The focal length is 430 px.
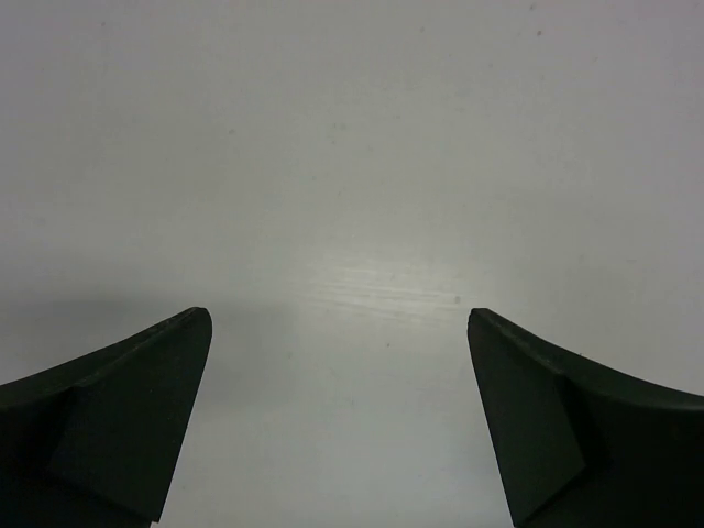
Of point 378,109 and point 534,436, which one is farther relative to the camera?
point 378,109

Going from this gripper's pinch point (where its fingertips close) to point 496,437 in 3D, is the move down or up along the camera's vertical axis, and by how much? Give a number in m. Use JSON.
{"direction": "down", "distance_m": 0.031}

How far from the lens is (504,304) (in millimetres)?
411

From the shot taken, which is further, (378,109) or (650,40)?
(650,40)

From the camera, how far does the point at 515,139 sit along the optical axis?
434 mm

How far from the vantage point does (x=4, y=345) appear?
0.309 m

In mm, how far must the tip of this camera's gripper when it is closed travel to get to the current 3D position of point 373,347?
233

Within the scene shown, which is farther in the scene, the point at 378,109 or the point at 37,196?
the point at 378,109

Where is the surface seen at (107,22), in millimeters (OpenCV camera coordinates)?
(-201, -201, 345)

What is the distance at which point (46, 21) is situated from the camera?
334 mm

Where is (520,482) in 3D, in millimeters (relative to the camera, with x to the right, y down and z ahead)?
(41, 52, 104)

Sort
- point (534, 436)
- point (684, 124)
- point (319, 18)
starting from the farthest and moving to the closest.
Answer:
point (684, 124), point (319, 18), point (534, 436)

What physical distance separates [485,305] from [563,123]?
0.713 feet

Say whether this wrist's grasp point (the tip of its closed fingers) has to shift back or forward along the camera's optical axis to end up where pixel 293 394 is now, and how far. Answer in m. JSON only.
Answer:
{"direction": "forward", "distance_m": 0.206}

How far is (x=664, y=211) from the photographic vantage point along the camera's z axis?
47.1cm

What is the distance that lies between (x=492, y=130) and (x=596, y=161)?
12.7 centimetres

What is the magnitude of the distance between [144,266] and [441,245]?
0.255m

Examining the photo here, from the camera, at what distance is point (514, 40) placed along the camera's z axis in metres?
0.448

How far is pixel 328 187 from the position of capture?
0.379 m

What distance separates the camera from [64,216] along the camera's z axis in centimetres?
32.5

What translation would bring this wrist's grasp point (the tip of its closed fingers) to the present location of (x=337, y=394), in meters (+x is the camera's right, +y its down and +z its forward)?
(-0.009, 0.089, 0.216)

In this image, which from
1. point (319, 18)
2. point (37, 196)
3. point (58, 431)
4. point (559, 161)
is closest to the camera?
point (58, 431)

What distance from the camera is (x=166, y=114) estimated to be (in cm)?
35.0

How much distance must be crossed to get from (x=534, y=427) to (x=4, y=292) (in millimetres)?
367

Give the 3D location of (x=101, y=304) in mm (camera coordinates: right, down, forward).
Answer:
(-194, 26, 326)

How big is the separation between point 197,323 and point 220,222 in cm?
22.9

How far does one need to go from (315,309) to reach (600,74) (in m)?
0.410
